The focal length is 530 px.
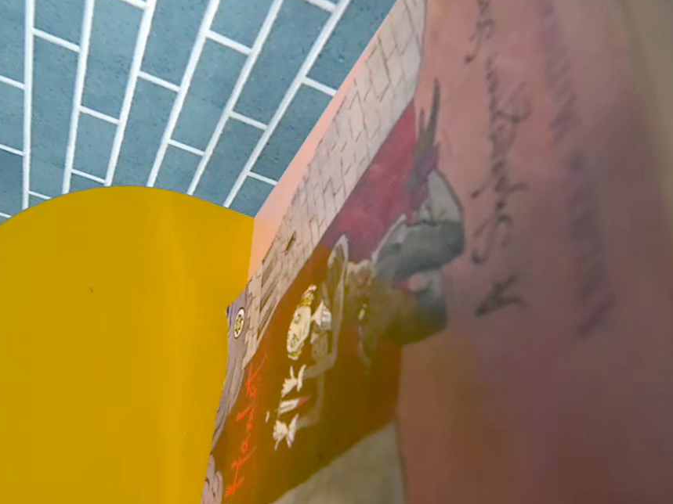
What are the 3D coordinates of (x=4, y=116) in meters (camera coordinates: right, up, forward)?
(-0.310, 0.118, 0.462)

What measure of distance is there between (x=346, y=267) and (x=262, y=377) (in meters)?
0.06

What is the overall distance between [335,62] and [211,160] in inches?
6.33

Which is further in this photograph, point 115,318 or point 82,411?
point 115,318

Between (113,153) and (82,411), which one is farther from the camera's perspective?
(113,153)

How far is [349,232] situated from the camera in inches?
5.44

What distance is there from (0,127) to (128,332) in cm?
36.7

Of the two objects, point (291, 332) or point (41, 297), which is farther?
point (41, 297)

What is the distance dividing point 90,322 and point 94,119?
31.0 cm

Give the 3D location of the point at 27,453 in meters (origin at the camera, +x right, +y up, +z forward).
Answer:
(-0.117, -0.071, 0.184)

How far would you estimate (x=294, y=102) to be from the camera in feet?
1.49

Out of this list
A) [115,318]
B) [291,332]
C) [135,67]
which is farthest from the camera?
[135,67]

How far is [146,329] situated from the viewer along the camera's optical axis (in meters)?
0.23

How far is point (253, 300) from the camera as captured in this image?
214 millimetres

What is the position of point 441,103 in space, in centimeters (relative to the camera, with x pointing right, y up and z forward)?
(2.0, 2.8, 11.1)

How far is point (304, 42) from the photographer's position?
407 millimetres

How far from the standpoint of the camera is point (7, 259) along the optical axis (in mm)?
212

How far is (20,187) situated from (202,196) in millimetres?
202

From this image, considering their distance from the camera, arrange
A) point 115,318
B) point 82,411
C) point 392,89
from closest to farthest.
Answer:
point 392,89 < point 82,411 < point 115,318

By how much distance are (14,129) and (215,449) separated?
422 millimetres

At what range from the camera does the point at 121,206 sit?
251 millimetres

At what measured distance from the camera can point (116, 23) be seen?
390mm

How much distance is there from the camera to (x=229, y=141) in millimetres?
491
